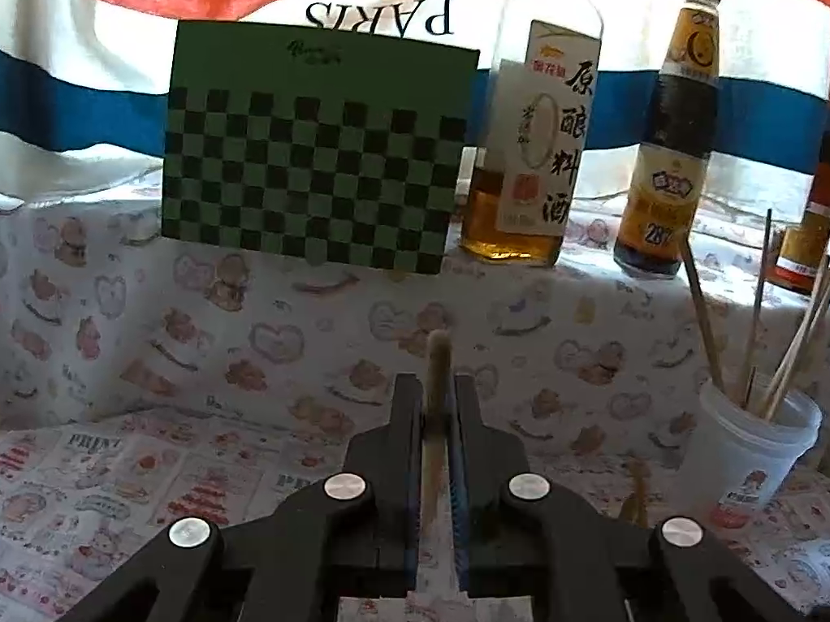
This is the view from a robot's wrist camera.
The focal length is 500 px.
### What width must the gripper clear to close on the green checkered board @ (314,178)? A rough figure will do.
91 millimetres

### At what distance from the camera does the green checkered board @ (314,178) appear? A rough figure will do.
268 millimetres

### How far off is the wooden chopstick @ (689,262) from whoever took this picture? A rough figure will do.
273 millimetres

